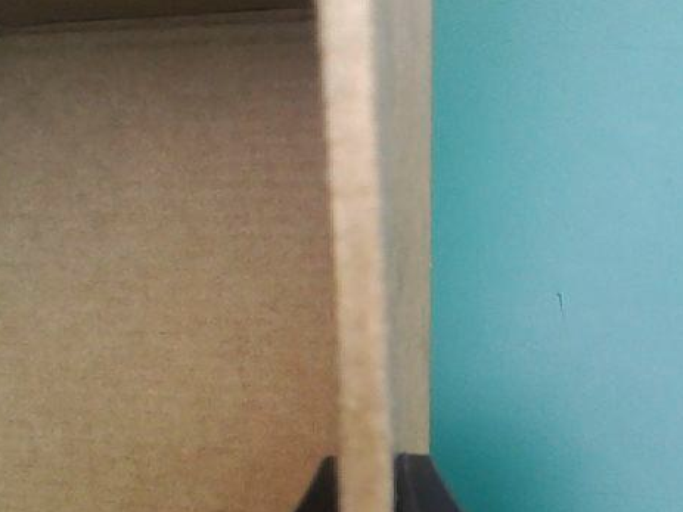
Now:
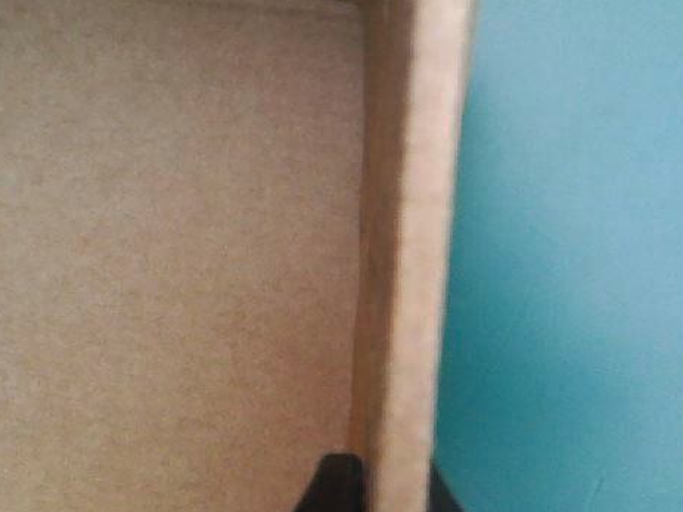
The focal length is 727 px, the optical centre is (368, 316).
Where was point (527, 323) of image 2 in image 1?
[437, 414]
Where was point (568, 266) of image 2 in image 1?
[459, 387]
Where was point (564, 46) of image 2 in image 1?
[464, 285]
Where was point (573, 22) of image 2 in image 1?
[468, 276]
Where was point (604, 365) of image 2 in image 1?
[473, 438]
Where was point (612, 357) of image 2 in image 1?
[478, 434]
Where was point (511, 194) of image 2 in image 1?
[434, 350]
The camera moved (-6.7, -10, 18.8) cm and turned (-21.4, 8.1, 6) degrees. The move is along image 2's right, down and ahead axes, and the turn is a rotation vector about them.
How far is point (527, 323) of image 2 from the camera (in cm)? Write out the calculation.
Same point in image 1: (437, 414)
Lens distortion: small
Corrected for the turn = (437, 414) rotated by (21.4, -8.1, -6) degrees = (329, 136)
Parallax in x = 329 - 527 = -198 px
Pixels from centre = 329 - 368 = -39 px
Depth = (focal length × move right - pixels from centre × move ahead) / parallax = (727 × (-6.7) - (-39) × 18.8) / (-198) = (-4870.9 - (-733.2)) / (-198) = -4137.7 / (-198) = 20.9 cm
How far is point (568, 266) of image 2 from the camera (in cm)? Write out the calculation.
Same point in image 1: (459, 387)
Lens distortion: small
Corrected for the turn = (459, 387) rotated by (21.4, -8.1, -6) degrees = (349, 106)
Parallax in x = 349 - 568 = -219 px
Pixels from centre = 349 - 368 = -19 px
Depth = (focal length × move right - pixels from centre × move ahead) / parallax = (727 × (-6.7) - (-19) × 18.8) / (-219) = (-4870.9 - (-357.2)) / (-219) = -4513.7 / (-219) = 20.6 cm
